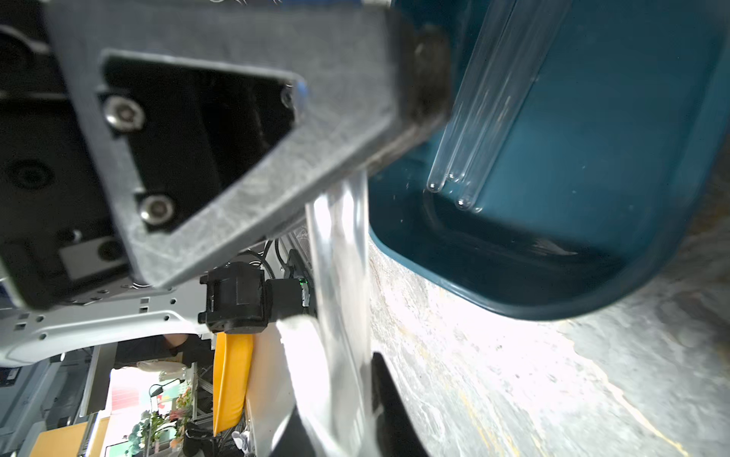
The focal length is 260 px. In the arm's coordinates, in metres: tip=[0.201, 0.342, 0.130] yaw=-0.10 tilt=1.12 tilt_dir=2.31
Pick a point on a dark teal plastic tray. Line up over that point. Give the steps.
Dark teal plastic tray: pixel (591, 192)
Spot straight below the gripper: (518, 332)
Gap right in the picture ≈ 0.045 m
Gap up in the picture ≈ 0.073 m
Picture right, in the arm's axes = (cos(yaw), sin(yaw)) = (cos(-0.10), sin(-0.10)) = (0.995, -0.100)
Picture up, in the arm's axes = (-sin(yaw), cos(yaw)) = (0.100, 0.995)
Move = gap right * picture right + gap up * picture up = 0.045 * (0.995, -0.100) + 0.073 * (0.100, 0.995) = (0.052, 0.068) m
New position = tip + move = (0.201, 0.342) + (0.052, 0.068) = (0.253, 0.410) m
Distance to move = sqrt(0.052^2 + 0.068^2) = 0.086 m
Already lined up (within 0.02 m)? 0.086 >= 0.02, so no
